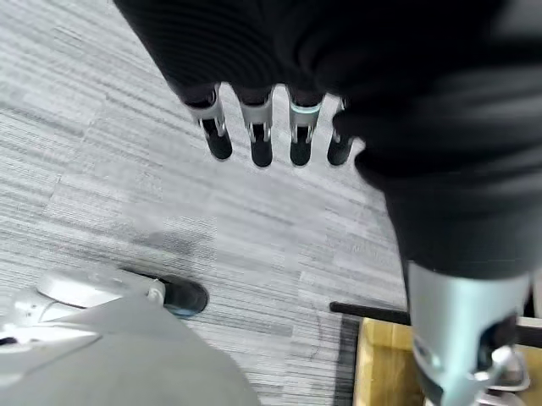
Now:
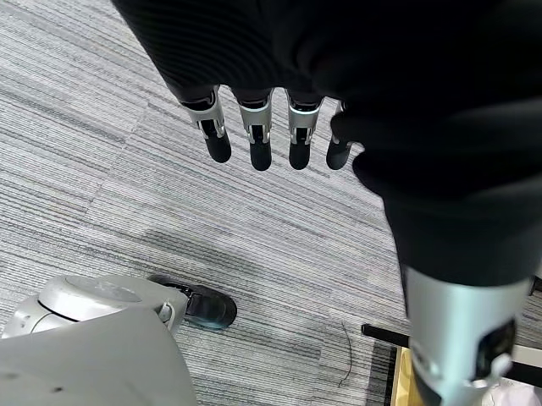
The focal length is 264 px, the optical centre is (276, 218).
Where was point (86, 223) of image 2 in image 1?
[46, 218]
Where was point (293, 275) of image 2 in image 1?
[263, 260]
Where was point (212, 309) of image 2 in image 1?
[184, 296]
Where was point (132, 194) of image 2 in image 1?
[93, 188]
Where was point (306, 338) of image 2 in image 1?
[277, 318]
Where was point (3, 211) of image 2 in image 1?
out of view
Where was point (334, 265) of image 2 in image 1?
[303, 249]
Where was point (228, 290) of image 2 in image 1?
[199, 278]
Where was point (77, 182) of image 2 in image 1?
[33, 177]
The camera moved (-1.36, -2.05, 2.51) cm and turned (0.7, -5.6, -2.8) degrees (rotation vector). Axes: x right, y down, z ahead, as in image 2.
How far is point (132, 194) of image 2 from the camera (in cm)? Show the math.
Same point in image 1: (93, 188)
Lens distortion: small
Corrected for the turn = (93, 188) rotated by (-0.7, 5.6, 2.8) degrees = (131, 185)
Parallax in y = 185 − 194 = -9 px, too small to triangulate
Depth by eye ≈ 50.6 cm
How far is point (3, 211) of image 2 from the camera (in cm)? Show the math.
Same point in image 1: out of view, so can't triangulate
Depth by eye ≈ 44.1 cm
